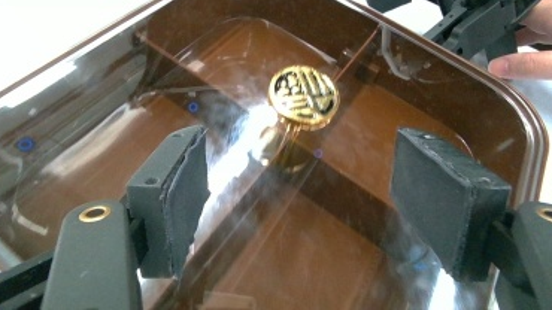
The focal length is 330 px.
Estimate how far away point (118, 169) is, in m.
0.21
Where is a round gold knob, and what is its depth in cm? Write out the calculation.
Position in the image: (302, 96)
Edges: (273, 108), (336, 87)
Apparent span = sqrt((336 - 273)^2 + (108 - 87)^2) = 66 px
Real span: about 3.2 cm
Distance from the camera = focal length * real span / apparent span = 330 * 3.2 / 66 = 16.0 cm
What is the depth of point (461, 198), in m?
0.07
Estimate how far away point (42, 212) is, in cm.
18.7
